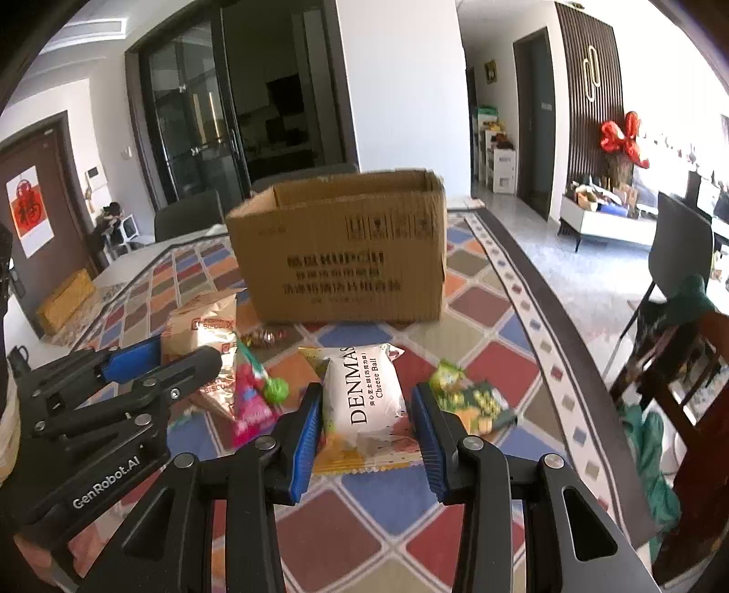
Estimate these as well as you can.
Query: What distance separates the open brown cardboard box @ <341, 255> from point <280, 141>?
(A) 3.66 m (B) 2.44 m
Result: (A)
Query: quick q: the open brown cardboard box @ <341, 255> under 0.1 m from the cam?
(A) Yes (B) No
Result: (B)
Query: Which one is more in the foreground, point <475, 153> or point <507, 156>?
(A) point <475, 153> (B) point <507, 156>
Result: (B)
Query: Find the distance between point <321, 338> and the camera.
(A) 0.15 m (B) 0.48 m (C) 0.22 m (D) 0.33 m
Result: (D)
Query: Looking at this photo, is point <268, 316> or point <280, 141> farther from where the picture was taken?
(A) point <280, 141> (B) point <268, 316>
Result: (A)
